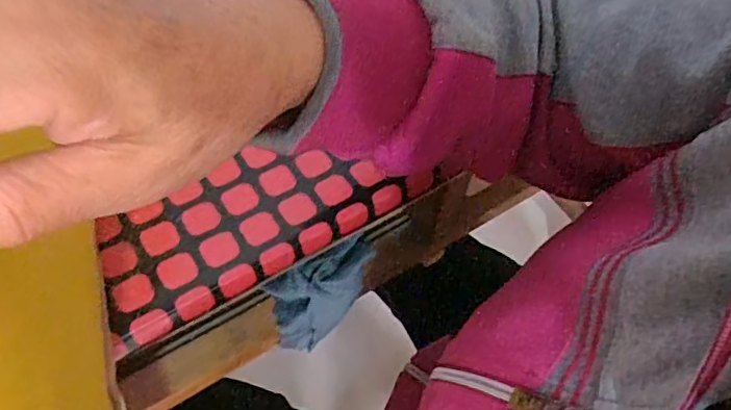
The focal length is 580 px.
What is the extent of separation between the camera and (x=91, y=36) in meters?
0.13

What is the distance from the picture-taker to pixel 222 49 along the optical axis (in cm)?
16.6

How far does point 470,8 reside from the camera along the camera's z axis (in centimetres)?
25.6

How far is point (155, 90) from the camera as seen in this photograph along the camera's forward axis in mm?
148

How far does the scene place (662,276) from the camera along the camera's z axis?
0.733ft

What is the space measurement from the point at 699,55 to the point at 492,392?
17.1 cm

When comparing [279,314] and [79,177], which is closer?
[79,177]

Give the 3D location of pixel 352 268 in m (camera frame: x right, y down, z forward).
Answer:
(-0.011, 0.054, 0.493)

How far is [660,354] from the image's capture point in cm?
21.8

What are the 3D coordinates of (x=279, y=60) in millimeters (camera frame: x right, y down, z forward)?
(-27, -46, 184)

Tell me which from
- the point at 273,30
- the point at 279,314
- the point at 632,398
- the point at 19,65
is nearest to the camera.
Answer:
the point at 19,65

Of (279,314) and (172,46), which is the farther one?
(279,314)

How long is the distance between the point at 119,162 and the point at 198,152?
0.02 m

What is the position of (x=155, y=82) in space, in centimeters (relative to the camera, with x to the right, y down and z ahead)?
(-5.3, -3.1, 14.7)

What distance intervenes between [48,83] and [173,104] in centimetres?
3.0

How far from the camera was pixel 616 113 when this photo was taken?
27.8 centimetres

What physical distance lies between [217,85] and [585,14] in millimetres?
210

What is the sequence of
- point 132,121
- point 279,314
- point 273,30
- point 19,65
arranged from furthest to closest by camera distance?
point 279,314, point 273,30, point 132,121, point 19,65

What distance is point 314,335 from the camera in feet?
1.65

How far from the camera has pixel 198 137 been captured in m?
0.16

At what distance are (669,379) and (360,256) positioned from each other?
11.91 inches

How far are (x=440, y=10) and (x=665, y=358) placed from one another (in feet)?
0.52

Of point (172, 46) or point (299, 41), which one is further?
point (299, 41)
